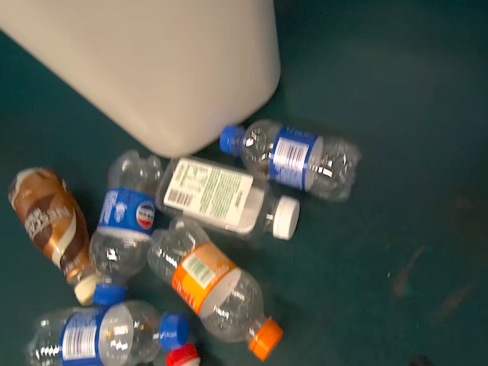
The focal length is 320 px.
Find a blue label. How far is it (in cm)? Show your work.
Position in the image: (294, 143)
Endpoints: (272, 153), (307, 161)
Span in pixels = sqrt((307 - 272)**2 + (161 - 153)**2) = 36 px
Real span ~ 3.8 cm
Distance = focal length * real span / span in pixels = 320 * 3.8 / 36 = 33.8 cm
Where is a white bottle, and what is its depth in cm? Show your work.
Position in the image: (215, 193)
Endpoints: (162, 179), (297, 221)
Span in pixels = sqrt((297 - 162)**2 + (221 - 179)**2) = 141 px
Real span ~ 15.9 cm
Distance = focal length * real span / span in pixels = 320 * 15.9 / 141 = 36.1 cm
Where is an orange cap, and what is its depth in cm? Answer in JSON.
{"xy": [269, 335], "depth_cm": 28.6}
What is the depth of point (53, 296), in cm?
38.5
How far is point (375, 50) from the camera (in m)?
0.421
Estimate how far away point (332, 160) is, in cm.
32.1
